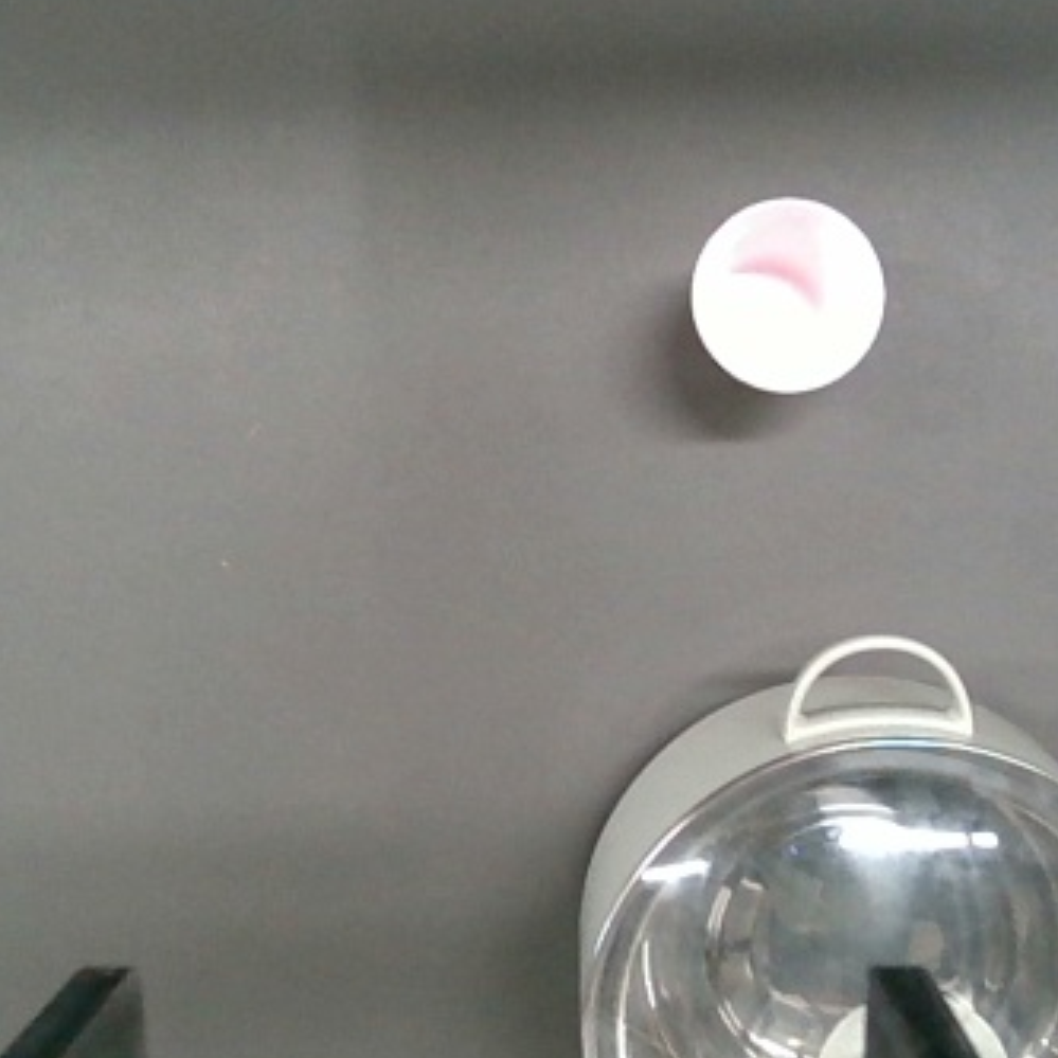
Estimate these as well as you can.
- the pink cup at (792,297) breadth: 0.08 m
- d(the grey pot at (808,907), the pink cup at (792,297)): 0.28 m
- the pink cup at (792,297) distance to camera: 0.55 m
- the grey pot at (808,907) depth value: 0.58 m
